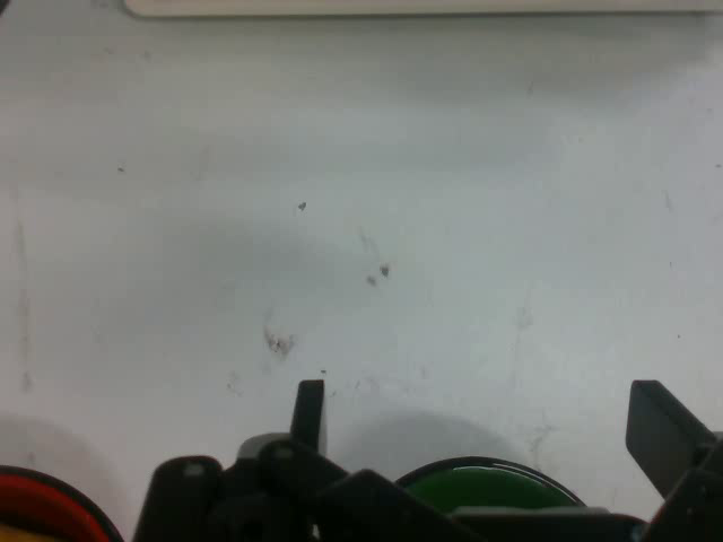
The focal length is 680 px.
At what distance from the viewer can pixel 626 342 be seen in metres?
0.452

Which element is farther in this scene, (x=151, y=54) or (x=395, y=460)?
(x=151, y=54)

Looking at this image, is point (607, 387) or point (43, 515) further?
point (607, 387)

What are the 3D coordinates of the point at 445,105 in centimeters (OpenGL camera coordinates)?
(6.1, 12.1, -50.3)

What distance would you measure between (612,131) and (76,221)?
15.04 inches

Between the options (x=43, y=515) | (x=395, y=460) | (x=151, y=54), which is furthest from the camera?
(x=151, y=54)

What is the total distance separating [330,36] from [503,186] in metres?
0.172

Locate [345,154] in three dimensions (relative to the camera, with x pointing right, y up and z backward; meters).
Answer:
(-0.012, 0.082, -0.479)

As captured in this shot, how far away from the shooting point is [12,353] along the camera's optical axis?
15.94 inches

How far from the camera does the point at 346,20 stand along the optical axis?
520mm

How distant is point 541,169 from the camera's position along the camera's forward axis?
0.493 m

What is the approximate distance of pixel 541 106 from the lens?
0.512 metres

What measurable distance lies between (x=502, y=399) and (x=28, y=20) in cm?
41.9

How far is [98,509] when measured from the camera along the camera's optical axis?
0.350m

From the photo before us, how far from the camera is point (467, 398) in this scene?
16.79 inches

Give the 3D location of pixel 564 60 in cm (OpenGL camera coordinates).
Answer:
(15.6, 16.2, -53.0)

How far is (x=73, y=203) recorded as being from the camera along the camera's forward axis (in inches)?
17.43

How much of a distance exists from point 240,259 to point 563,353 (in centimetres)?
21.8

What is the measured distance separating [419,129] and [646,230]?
175 millimetres

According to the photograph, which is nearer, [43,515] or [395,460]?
[43,515]

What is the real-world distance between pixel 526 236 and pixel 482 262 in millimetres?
38

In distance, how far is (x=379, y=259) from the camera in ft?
1.487

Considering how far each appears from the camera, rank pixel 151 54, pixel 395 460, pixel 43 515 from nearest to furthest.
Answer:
pixel 43 515
pixel 395 460
pixel 151 54
